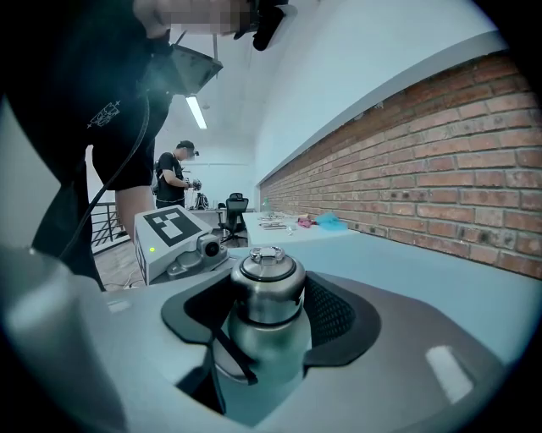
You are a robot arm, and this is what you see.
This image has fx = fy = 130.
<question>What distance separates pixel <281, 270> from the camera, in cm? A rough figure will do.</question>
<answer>8 centimeters</answer>
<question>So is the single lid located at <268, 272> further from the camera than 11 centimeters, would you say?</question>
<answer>no</answer>
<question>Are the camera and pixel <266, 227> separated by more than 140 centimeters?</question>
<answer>no</answer>
